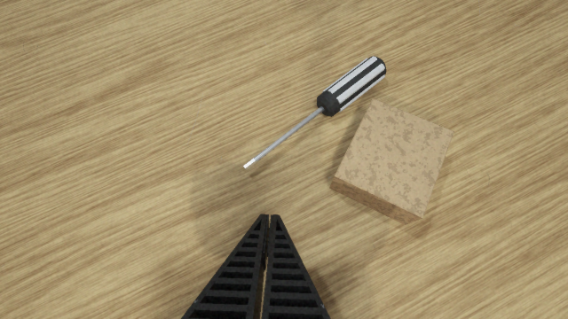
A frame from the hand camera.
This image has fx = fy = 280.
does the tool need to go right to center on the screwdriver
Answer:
yes
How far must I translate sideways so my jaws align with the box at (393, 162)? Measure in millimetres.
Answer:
right by 79 mm
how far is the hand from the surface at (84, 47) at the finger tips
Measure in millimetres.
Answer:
272 mm
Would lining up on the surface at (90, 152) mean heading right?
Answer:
no
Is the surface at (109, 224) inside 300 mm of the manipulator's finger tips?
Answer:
yes
